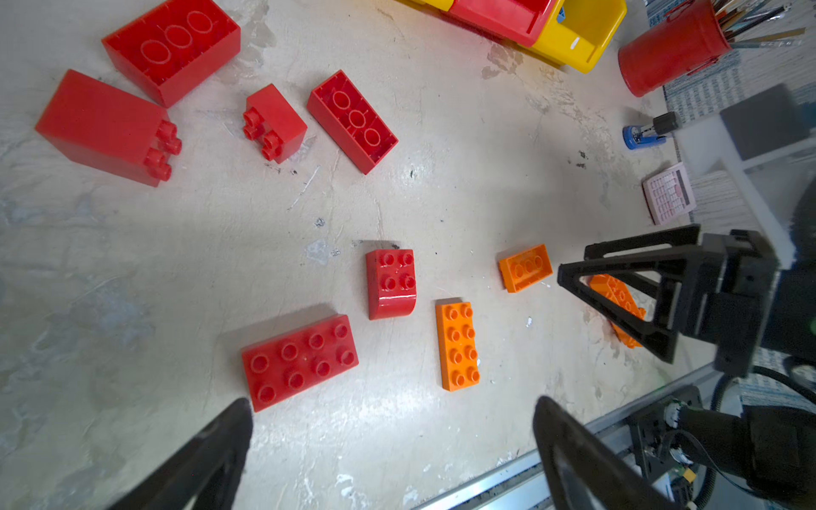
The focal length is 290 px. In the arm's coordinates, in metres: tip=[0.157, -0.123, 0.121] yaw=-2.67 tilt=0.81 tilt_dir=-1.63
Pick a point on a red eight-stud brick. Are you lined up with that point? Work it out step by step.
Red eight-stud brick: at (300, 359)
Where the gripper would land, going straight down: (318, 366)
Gap right in the image ≈ -0.010 m
Gap up in the image ≈ 0.004 m
Image right, in the arm's axes = (cos(yaw), sin(yaw)) = (cos(-2.67), sin(-2.67)) = (-0.891, -0.454)
Image up, in the arm's axes = (-sin(yaw), cos(yaw)) = (0.454, -0.891)
Move = gap right * image right + gap up * image up = -0.010 * (-0.891, -0.454) + 0.004 * (0.454, -0.891) = (0.011, 0.001) m
Goal = tip + move = (0.157, -0.123) + (0.011, 0.001) = (0.168, -0.122) m
Length of the move = sqrt(0.011^2 + 0.001^2) = 0.011 m
Lined up (within 0.02 m)? 0.011 < 0.02, so yes
